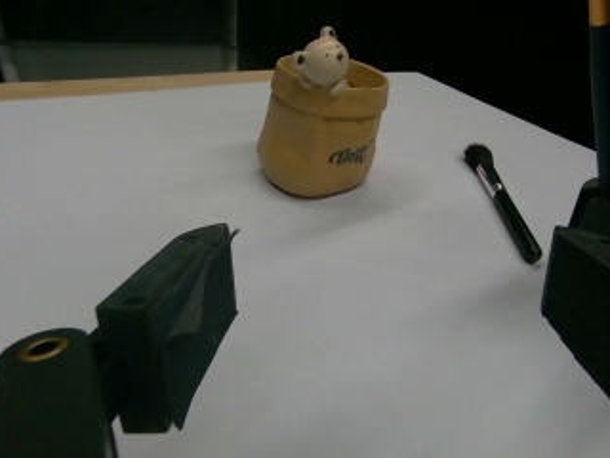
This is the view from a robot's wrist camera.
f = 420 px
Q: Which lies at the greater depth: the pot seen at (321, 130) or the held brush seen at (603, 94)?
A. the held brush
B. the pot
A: B
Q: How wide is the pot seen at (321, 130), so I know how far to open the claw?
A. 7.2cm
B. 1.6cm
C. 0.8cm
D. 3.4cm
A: A
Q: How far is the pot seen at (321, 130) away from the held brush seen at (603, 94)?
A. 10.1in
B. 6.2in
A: B
